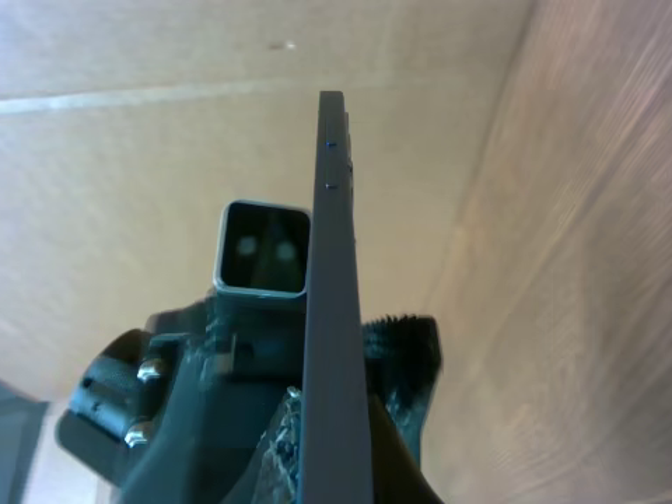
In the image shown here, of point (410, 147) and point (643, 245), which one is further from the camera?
point (410, 147)

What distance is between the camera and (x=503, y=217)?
51.3cm

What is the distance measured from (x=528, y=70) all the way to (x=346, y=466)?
1.483ft

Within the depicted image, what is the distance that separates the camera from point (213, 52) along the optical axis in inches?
15.35

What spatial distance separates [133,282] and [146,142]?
24.8 centimetres

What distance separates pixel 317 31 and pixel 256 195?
0.207 m

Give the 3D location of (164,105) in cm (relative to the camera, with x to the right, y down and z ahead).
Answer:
(-15.9, -13.6, 42.4)

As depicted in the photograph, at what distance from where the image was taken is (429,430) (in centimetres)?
95.4

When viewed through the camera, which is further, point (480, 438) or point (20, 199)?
point (480, 438)

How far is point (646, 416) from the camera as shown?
0.344 metres

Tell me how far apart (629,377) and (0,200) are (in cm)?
61.7

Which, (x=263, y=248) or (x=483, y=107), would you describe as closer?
(x=263, y=248)

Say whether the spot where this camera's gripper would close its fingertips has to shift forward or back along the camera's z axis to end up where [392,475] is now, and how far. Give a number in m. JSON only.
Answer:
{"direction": "back", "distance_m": 0.034}

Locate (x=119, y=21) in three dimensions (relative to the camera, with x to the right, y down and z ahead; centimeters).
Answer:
(-17.0, -18.2, 35.9)

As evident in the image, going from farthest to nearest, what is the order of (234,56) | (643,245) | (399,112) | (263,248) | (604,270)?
(399,112) → (234,56) → (604,270) → (643,245) → (263,248)

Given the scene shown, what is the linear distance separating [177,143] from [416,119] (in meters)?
0.250

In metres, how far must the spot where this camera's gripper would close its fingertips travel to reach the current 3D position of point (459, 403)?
0.715

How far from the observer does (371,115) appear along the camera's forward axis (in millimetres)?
473

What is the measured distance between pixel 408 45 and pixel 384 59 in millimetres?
25

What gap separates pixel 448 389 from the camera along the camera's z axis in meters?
0.791

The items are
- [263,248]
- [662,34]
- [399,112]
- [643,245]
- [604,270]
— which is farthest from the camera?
[399,112]

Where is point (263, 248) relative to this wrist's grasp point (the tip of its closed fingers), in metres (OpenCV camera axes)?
(-0.035, -0.036, 0.112)

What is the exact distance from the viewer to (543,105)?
1.347 feet

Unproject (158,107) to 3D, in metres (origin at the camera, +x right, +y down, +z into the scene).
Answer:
(-0.164, -0.135, 0.424)

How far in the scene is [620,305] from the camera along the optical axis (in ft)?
1.158

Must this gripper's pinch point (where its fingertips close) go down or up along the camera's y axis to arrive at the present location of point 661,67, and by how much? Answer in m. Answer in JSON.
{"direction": "up", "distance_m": 0.154}

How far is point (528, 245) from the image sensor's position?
47.2cm
